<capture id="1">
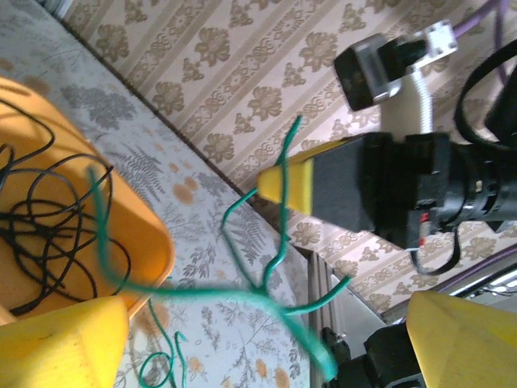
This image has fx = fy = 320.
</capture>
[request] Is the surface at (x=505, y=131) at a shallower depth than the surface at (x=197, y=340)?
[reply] yep
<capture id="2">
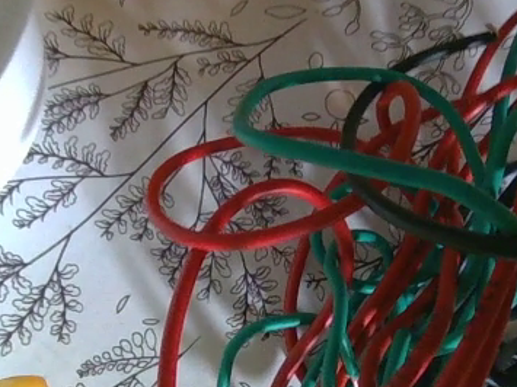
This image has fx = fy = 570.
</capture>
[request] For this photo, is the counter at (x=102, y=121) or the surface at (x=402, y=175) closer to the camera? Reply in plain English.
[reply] Pretty sure it's the surface at (x=402, y=175).
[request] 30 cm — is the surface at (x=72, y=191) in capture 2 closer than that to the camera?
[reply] yep
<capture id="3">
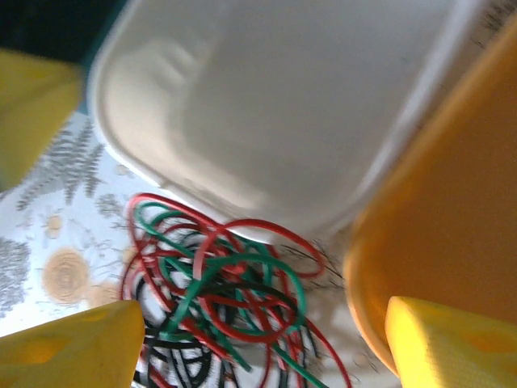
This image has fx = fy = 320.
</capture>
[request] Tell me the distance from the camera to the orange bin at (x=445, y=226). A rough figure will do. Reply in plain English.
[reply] Around 19 cm.
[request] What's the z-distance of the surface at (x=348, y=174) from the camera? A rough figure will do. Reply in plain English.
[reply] Depth: 20 cm.
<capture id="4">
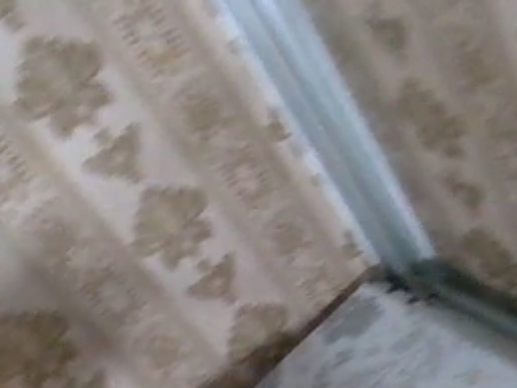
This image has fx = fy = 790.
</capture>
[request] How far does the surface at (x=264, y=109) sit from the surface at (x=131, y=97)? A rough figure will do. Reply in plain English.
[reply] It comes to 11 cm.
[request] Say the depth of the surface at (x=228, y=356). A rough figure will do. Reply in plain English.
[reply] Close to 67 cm.
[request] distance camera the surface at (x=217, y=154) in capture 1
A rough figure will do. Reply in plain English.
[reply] Somewhere near 67 cm.
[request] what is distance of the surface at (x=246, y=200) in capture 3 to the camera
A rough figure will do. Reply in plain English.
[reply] About 21 cm.
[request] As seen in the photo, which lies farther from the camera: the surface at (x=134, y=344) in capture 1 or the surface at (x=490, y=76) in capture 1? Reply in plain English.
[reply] The surface at (x=490, y=76) in capture 1 is farther.
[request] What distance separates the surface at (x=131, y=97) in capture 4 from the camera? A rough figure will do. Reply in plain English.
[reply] The camera is 58 cm from the surface at (x=131, y=97) in capture 4.
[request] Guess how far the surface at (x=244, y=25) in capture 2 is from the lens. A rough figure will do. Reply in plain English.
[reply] Looks like 16 cm.
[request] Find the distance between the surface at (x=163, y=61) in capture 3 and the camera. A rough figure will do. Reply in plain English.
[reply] 22 cm or so.
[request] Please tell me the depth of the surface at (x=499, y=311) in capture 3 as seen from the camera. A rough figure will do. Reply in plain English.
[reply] About 18 cm.
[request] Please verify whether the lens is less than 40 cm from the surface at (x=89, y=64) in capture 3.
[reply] yep
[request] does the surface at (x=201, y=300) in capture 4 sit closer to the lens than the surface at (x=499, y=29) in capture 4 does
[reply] nope
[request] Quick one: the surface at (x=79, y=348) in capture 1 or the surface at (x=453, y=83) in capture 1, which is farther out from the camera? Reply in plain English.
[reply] The more distant is the surface at (x=453, y=83) in capture 1.
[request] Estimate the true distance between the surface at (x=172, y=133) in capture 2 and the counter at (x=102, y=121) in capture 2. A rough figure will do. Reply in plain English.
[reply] Estimated: 2 cm.
